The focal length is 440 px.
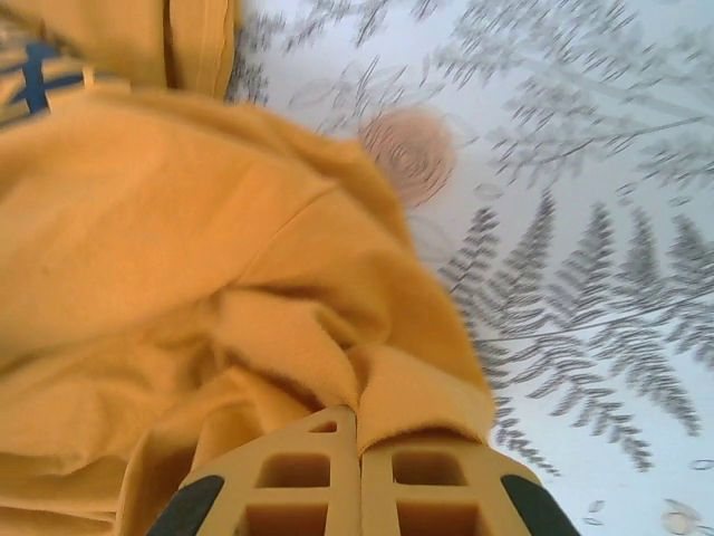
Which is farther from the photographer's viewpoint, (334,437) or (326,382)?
(326,382)

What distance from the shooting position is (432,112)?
0.172 metres

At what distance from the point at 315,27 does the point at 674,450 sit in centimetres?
21.0

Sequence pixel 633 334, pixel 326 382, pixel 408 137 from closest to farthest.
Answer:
pixel 326 382 → pixel 633 334 → pixel 408 137

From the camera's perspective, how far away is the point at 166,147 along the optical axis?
0.127 metres

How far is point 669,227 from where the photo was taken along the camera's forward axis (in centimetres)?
14.9

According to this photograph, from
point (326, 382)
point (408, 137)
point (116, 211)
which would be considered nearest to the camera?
point (326, 382)

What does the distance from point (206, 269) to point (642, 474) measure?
0.526 ft

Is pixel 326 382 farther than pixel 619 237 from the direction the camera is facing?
No

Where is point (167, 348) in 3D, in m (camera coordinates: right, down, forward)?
(-0.065, 0.028, 0.149)

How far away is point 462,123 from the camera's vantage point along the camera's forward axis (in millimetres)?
168

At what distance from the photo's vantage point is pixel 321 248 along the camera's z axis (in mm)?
129

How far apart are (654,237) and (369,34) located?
0.435 ft

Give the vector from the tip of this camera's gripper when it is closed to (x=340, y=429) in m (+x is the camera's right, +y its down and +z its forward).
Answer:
(-0.004, -0.005, -0.013)

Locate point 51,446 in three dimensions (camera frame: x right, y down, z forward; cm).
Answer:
(-11.4, 6.6, 16.2)

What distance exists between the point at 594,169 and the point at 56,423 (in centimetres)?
21.5

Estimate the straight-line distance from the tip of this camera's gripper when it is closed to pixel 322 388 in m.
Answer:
0.017

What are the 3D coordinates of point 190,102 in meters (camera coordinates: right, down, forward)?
(-0.055, -0.054, 0.142)

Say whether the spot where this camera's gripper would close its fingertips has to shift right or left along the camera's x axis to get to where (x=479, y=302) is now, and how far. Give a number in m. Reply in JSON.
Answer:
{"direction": "right", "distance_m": 0.045}

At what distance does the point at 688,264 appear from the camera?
0.483 feet

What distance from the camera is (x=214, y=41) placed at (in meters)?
0.189

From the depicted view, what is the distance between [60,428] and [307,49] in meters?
0.177

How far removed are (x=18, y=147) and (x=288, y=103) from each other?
0.098m

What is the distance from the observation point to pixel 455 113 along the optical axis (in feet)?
0.555

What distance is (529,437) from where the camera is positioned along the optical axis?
6.27 inches

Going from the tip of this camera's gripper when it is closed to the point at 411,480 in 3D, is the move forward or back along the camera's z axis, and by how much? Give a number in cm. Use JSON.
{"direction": "back", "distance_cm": 1.9}
